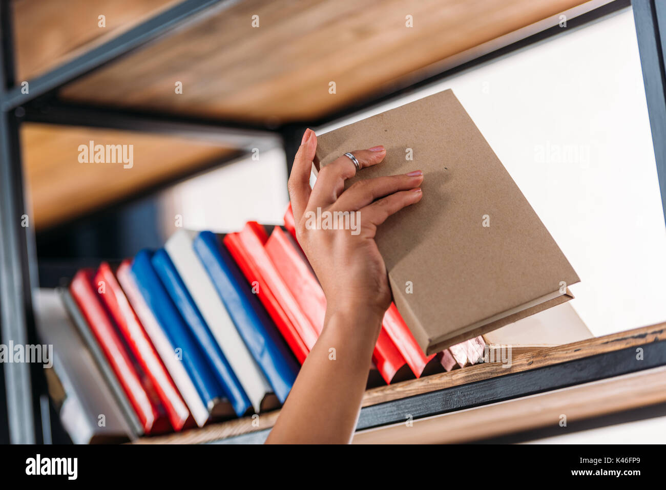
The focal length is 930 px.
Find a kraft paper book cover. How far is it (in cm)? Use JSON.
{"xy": [455, 226], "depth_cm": 77.9}
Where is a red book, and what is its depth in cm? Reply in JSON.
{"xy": [387, 325], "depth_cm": 87.1}
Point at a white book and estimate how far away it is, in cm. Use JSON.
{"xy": [219, 319], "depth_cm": 96.8}
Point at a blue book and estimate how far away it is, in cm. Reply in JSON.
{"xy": [248, 314], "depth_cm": 94.4}
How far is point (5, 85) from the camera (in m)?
1.148
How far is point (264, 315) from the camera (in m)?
0.955
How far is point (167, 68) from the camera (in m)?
1.065
